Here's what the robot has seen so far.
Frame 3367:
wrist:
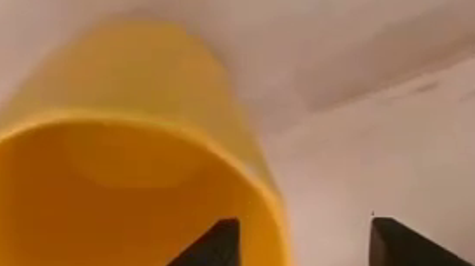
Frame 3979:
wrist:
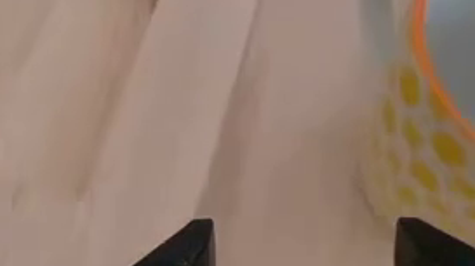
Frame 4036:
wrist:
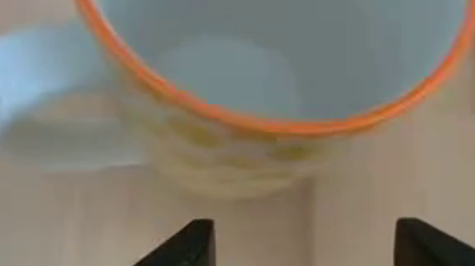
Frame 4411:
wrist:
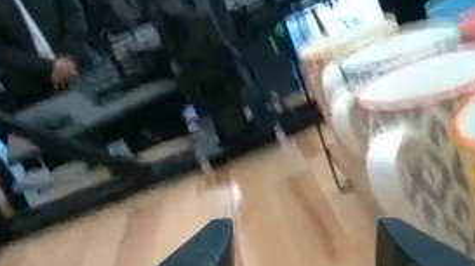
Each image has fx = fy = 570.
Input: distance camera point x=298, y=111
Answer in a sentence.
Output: The range from the camera to point x=298, y=111 is 31.0 inches.
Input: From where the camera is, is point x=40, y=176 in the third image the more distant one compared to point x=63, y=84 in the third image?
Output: Yes
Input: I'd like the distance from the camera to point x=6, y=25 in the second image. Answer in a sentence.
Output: Judging by eye, point x=6, y=25 in the second image is 10.2 inches from the camera.
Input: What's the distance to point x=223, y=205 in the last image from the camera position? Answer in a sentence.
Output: Point x=223, y=205 in the last image lies at roughly 24.8 inches from the camera.
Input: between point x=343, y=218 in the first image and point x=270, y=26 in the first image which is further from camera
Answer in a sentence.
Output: Between point x=343, y=218 in the first image and point x=270, y=26 in the first image, the greater distance from the camera belongs to point x=343, y=218 in the first image.
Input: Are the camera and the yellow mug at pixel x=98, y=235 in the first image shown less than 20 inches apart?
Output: Yes
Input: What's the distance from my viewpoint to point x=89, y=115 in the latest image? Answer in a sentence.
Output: The distance from the camera to point x=89, y=115 in the latest image is 43.0 inches.
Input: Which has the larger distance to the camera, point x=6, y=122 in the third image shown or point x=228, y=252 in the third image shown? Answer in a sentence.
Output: Depth comparison of point x=6, y=122 in the third image shown and point x=228, y=252 in the third image shown: the farther is point x=228, y=252 in the third image shown.
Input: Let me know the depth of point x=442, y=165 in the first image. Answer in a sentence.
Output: The scene depth at point x=442, y=165 in the first image is 9.6 inches.
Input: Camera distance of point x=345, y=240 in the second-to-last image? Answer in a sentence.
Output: The range from the camera to point x=345, y=240 in the second-to-last image is 7.8 inches.
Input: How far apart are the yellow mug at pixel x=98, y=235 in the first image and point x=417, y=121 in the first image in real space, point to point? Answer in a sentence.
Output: Going straight from the yellow mug at pixel x=98, y=235 in the first image to point x=417, y=121 in the first image covers 5.3 inches.
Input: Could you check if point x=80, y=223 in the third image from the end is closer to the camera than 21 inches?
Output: Yes
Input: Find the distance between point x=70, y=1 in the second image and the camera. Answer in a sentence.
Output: The depth of point x=70, y=1 in the second image is 10.5 inches.
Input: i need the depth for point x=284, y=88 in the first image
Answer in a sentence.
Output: Judging by eye, point x=284, y=88 in the first image is 8.7 inches from the camera.
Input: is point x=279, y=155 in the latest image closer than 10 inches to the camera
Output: No
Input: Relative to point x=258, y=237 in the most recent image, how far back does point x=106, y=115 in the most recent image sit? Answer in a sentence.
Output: The depth of point x=106, y=115 in the most recent image exceeds that of point x=258, y=237 in the most recent image by 20.7 inches.
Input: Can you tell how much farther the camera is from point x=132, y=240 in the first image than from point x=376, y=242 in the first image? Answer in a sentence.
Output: From the camera, point x=132, y=240 in the first image is more distant than point x=376, y=242 in the first image by 3.8 inches.
